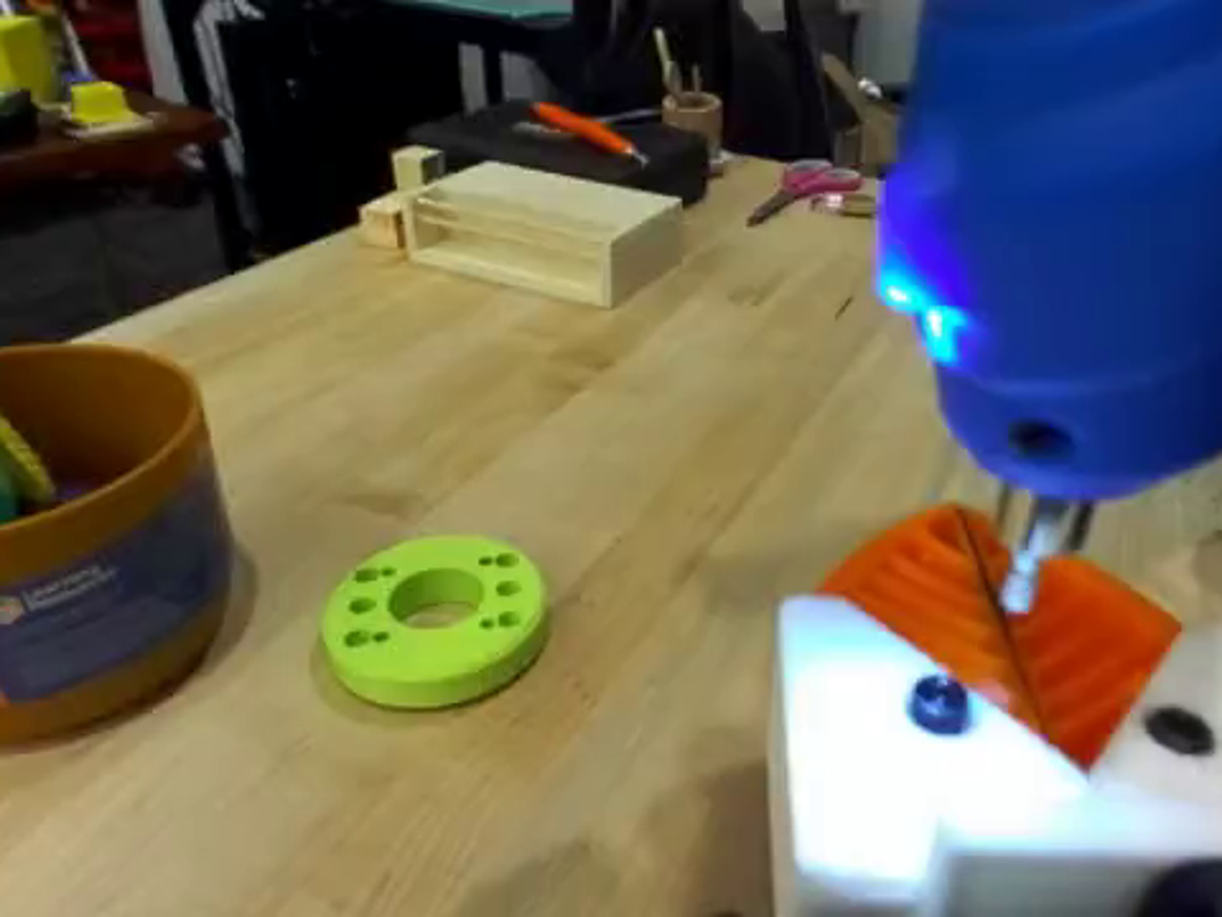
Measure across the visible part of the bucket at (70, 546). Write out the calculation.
True span ~ 15.3 cm
Opposite edges: (82, 345), (82, 724)
Apparent span = 724 - 345 = 379 px
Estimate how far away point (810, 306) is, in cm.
69.2
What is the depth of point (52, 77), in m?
1.380
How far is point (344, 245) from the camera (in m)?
0.743
